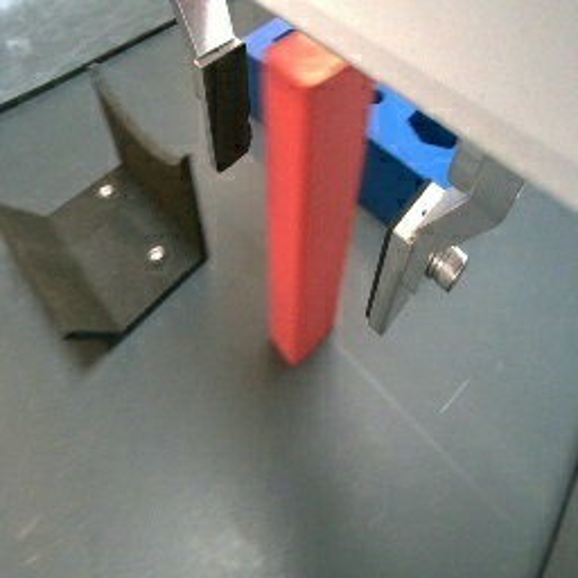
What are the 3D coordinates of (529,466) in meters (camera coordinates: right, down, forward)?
(0.147, 0.079, 0.207)

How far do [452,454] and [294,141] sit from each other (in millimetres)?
169

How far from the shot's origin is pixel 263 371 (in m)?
0.235

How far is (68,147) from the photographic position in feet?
1.114

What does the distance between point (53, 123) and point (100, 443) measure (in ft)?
0.904

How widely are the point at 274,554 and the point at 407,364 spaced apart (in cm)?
12.2

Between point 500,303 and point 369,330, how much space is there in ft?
0.333

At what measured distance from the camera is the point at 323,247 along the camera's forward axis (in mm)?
183

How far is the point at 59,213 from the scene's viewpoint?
290mm

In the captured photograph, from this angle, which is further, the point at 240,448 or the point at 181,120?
the point at 181,120

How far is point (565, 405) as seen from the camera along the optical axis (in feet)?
0.735

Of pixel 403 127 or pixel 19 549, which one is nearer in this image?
pixel 19 549

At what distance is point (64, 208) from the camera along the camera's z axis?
0.960 ft

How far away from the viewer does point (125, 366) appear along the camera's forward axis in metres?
0.236

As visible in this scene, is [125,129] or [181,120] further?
[181,120]

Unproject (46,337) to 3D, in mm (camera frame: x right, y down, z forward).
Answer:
(-166, 26, 246)

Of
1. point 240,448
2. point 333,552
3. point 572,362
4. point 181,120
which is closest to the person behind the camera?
point 333,552

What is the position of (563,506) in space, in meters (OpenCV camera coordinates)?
(0.158, 0.092, 0.197)

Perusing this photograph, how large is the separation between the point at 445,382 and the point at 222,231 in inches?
7.37

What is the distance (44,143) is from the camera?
0.343 metres

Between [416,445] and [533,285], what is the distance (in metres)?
0.143

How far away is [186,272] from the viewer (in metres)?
0.265

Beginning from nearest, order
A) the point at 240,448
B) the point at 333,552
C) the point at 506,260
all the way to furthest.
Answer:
the point at 333,552, the point at 240,448, the point at 506,260
